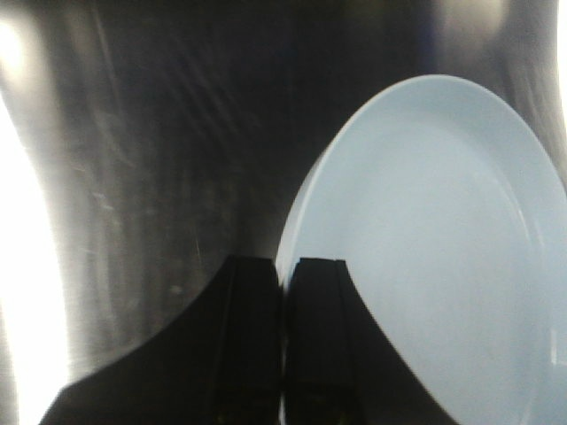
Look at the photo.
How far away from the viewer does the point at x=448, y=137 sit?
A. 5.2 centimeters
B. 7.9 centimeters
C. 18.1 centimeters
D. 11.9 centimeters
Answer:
C.
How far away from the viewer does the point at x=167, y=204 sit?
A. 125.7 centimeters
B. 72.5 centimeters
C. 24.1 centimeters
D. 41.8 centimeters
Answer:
C.
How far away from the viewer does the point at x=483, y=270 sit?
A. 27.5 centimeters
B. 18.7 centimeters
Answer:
B.
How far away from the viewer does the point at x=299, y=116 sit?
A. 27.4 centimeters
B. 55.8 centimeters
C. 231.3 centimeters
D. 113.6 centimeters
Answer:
A.
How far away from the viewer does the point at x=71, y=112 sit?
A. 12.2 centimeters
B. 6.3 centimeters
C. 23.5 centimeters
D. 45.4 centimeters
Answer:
C.
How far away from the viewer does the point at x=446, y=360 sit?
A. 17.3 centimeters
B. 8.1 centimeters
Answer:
A.
